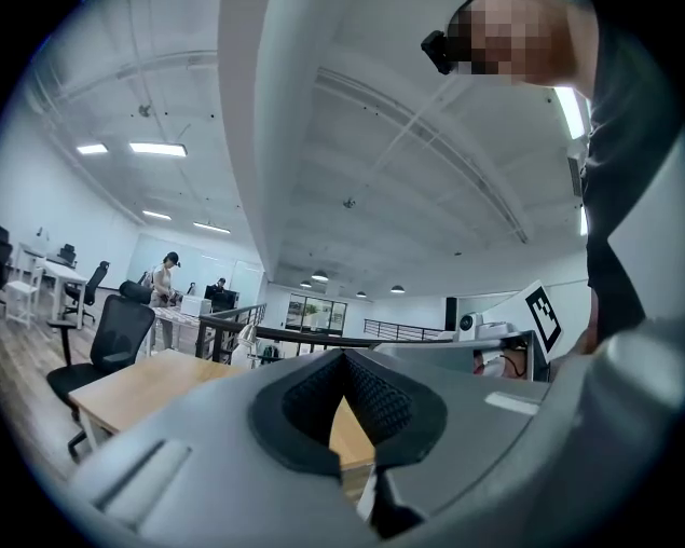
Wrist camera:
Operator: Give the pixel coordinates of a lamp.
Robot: (247, 336)
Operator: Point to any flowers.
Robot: I don't see any flowers in this image.
